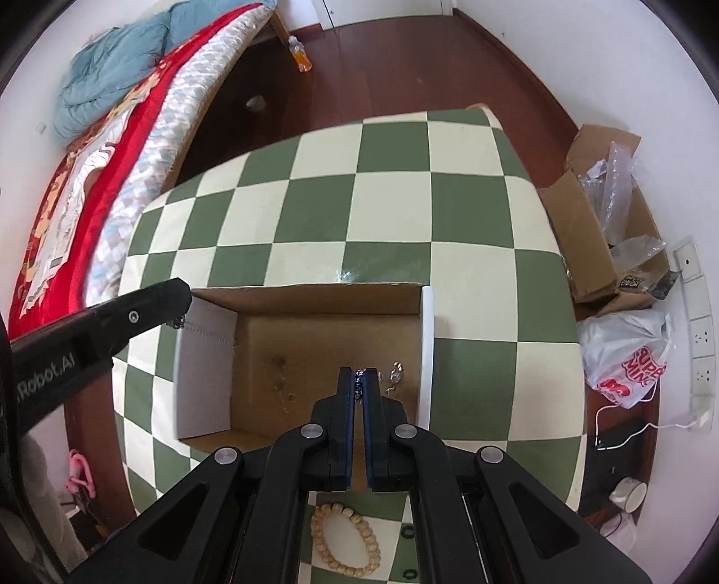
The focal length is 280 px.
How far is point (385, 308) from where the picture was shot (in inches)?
7.56

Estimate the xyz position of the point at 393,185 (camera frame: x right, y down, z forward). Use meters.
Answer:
(0.033, -0.112, 0.239)

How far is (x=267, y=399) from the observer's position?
0.715 feet

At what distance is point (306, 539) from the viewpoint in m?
0.180

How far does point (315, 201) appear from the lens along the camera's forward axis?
0.832ft

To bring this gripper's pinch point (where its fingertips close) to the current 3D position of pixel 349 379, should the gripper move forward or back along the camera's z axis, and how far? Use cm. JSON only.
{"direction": "back", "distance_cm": 1.8}

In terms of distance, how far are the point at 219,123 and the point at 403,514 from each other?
5.053 feet

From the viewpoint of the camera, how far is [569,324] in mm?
177

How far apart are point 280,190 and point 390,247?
13.8cm

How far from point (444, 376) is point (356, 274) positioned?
107 millimetres

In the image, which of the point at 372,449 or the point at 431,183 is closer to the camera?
the point at 372,449

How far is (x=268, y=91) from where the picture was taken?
1.015 metres

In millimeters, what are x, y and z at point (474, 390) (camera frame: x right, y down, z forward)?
(87, 63, 186)

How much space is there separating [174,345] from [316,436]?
0.860 feet

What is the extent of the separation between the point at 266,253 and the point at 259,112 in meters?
1.146

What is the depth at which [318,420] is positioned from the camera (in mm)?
87

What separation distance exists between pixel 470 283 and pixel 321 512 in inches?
8.81

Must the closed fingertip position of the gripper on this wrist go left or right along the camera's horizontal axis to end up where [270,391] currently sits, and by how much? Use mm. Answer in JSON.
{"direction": "left", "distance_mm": 74}

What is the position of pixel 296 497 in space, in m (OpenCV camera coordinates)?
(-0.014, 0.045, 0.052)

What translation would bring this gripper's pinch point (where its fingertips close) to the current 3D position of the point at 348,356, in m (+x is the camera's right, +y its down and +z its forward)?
(-0.008, 0.003, 0.082)

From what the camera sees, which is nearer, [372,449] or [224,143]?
[372,449]

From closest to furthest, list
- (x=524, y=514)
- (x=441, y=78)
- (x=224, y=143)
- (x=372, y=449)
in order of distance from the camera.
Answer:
(x=524, y=514) → (x=372, y=449) → (x=441, y=78) → (x=224, y=143)

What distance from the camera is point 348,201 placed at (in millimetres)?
245

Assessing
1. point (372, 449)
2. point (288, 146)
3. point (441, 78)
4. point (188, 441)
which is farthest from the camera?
point (441, 78)

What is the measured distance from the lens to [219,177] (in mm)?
299

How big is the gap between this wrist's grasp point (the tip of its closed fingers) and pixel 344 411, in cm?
3.8

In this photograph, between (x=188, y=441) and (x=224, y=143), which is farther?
(x=224, y=143)
